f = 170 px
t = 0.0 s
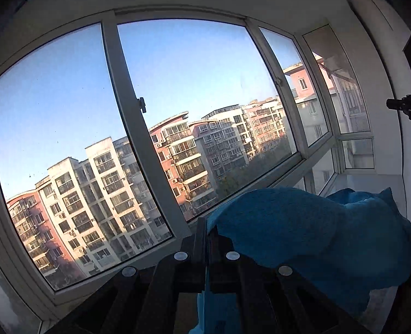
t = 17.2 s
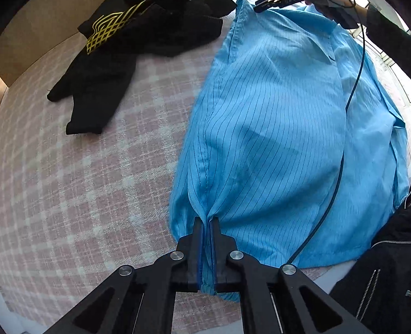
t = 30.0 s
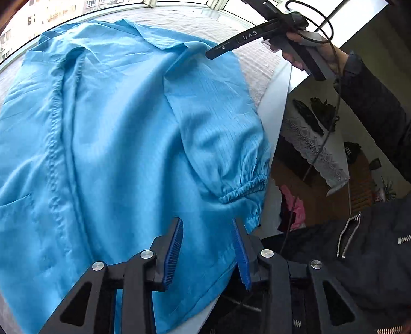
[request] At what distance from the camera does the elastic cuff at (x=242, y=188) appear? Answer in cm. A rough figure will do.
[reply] 18 cm
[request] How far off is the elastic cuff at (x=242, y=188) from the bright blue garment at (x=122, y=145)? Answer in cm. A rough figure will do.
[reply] 13 cm
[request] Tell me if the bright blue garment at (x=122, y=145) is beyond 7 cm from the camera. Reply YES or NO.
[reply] YES
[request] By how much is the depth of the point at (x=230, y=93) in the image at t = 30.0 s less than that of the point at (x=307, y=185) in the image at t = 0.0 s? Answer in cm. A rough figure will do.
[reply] 71 cm
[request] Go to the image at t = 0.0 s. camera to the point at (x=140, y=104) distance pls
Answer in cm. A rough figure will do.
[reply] 50 cm
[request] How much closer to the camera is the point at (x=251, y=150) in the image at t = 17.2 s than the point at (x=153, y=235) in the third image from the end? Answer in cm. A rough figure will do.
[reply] 39 cm
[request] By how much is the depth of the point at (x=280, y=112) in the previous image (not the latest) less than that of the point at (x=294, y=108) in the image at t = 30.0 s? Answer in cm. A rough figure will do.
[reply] 58 cm
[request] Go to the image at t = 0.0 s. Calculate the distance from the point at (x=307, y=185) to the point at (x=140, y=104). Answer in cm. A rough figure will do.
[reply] 106 cm
